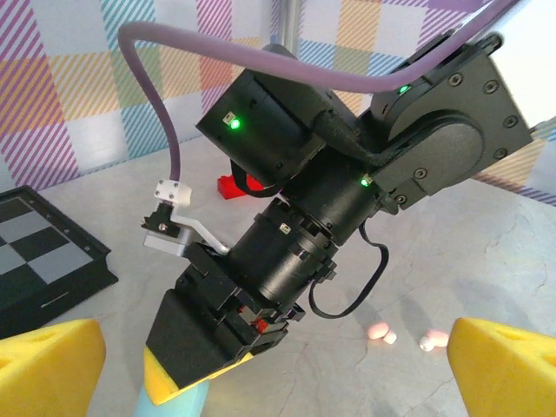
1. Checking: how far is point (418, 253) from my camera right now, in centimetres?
42.3 cm.
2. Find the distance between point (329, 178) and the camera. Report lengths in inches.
8.2 in.
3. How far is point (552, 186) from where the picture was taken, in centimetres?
60.4 cm.
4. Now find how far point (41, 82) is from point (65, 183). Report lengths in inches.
5.5 in.
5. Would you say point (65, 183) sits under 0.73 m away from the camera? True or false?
True.
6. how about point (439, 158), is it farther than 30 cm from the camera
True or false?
False.
